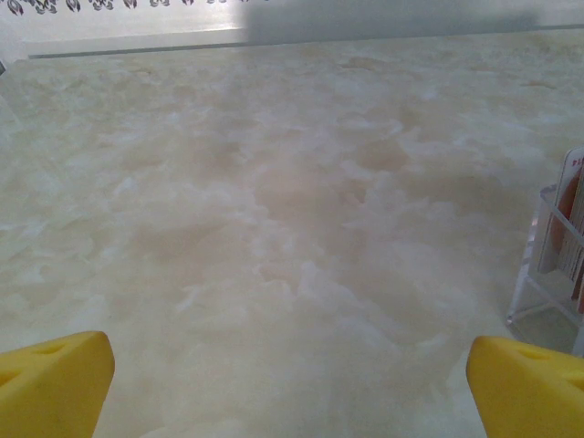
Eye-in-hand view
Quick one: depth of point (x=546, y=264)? Approximately 14.3 cm.
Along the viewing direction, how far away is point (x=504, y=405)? Approximately 7.9 cm.
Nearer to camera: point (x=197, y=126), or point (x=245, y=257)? Point (x=245, y=257).
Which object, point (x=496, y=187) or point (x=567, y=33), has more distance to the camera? Point (x=567, y=33).
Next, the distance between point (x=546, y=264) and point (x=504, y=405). Approximately 8.8 cm.
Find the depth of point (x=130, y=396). Approximately 15.1 cm.
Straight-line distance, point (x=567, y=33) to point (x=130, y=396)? Approximately 51.2 cm.
